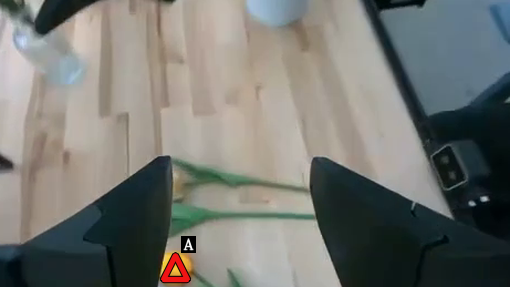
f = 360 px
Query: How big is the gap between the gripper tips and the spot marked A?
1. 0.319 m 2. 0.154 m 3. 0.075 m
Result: 1
